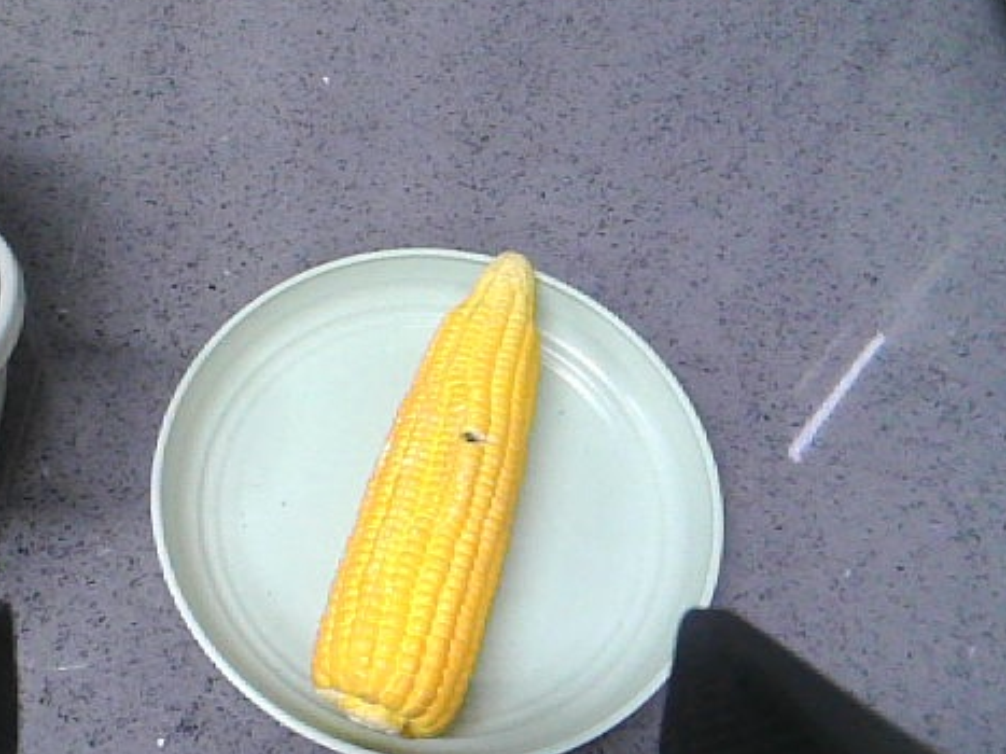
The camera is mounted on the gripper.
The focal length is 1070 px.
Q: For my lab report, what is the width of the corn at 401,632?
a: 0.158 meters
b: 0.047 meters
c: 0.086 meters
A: b
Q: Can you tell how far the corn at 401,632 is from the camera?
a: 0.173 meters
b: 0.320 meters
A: b
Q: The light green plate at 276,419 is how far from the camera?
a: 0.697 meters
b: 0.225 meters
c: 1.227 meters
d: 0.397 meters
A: d
